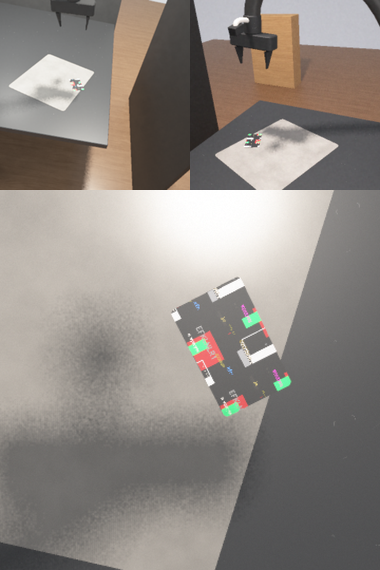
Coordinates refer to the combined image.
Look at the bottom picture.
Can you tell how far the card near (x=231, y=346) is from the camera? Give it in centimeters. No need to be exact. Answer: 41 cm or so.
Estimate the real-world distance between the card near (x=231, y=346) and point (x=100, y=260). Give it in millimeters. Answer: Just about 107 mm.
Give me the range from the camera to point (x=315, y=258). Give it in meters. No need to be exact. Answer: 0.40 m from the camera.
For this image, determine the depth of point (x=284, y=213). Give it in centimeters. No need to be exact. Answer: Roughly 40 cm from the viewpoint.
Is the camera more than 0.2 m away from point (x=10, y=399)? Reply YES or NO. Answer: YES
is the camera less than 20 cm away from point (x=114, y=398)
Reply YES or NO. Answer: NO
